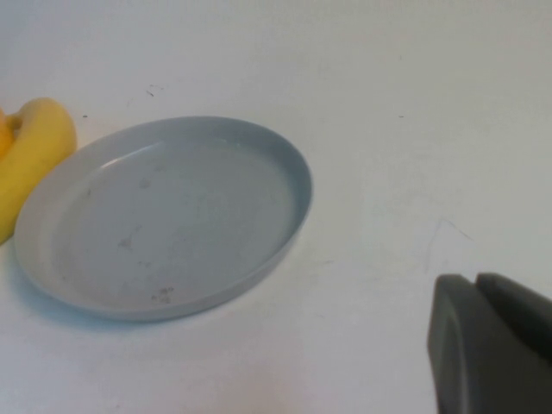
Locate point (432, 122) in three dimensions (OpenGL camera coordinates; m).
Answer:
(0.126, 0.069, -0.401)

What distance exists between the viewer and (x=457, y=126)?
39.5cm

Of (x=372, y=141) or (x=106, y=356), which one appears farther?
(x=372, y=141)

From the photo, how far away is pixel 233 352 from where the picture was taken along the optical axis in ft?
0.862

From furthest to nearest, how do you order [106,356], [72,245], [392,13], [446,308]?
[392,13] → [72,245] → [106,356] → [446,308]

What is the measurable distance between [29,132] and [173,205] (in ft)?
0.417

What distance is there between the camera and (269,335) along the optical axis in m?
0.269

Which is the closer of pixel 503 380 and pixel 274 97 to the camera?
pixel 503 380

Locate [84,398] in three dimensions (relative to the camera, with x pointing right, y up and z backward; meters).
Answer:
(-0.088, -0.089, -0.250)

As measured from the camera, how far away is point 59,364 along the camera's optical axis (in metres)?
0.264

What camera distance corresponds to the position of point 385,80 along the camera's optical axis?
1.491 ft

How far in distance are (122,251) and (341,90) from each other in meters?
0.237

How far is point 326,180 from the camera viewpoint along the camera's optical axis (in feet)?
1.176

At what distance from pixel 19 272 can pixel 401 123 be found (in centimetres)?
28.8

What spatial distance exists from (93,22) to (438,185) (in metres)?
0.443

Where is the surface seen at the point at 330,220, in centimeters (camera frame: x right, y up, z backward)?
(3.9, -0.5, -32.9)

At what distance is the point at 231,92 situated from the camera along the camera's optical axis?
0.458 meters

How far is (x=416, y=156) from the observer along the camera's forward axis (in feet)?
1.219

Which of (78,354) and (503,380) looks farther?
(78,354)

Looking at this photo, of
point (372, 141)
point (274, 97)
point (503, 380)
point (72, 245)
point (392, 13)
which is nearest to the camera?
point (503, 380)

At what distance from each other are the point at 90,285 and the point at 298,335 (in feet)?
0.415

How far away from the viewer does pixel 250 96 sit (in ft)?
1.478

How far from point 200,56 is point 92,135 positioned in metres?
0.151
